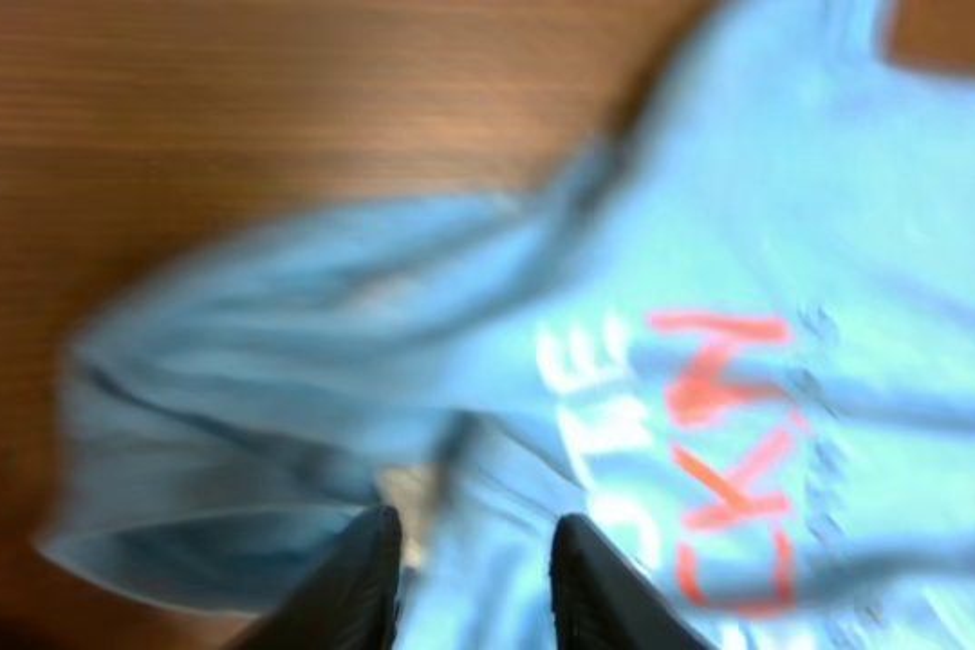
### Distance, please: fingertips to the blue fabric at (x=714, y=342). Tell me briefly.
16.3cm from the fingertips.

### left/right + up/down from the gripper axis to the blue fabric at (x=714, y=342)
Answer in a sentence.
You'd move 9.1cm to the right and 3.4cm down.

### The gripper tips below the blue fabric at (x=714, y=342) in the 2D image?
Yes.

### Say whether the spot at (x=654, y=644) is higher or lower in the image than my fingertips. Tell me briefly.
In the image, the spot at (x=654, y=644) appears lower than the fingertips.

